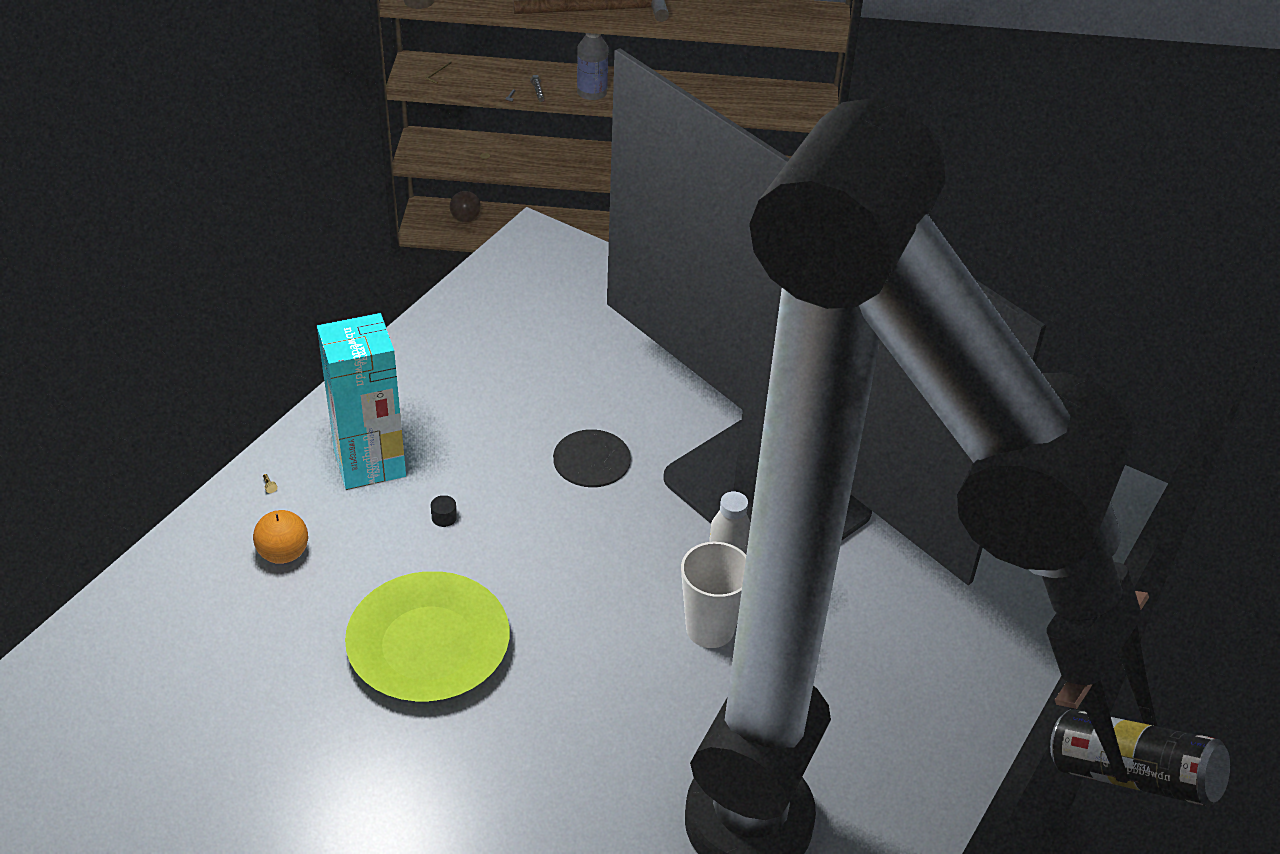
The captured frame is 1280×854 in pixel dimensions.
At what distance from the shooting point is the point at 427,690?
1.733 metres

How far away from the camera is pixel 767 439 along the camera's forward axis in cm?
123.6

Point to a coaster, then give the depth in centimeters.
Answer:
(591, 458), 199.9 centimeters

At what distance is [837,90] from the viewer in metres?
3.225

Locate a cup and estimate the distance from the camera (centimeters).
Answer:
[712,577], 180.6 centimeters

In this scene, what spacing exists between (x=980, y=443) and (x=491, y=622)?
805 millimetres

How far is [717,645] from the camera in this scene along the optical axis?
1801 mm

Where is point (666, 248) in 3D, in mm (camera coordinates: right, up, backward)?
(31, 208, -1884)

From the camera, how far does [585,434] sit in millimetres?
2028

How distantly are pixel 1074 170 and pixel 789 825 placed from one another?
2461 mm

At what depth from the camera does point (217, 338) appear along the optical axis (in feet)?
10.455

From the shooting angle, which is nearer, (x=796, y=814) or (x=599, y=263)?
(x=796, y=814)

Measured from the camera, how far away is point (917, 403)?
1.663 m

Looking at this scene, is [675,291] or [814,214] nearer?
[814,214]

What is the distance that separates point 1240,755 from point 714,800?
1.321m

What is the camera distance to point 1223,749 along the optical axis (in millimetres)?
1270

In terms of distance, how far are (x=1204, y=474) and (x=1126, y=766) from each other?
0.672 metres

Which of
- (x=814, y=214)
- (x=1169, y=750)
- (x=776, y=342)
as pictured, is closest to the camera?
(x=814, y=214)

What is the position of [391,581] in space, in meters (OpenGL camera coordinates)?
(-0.281, -0.175, -1.829)
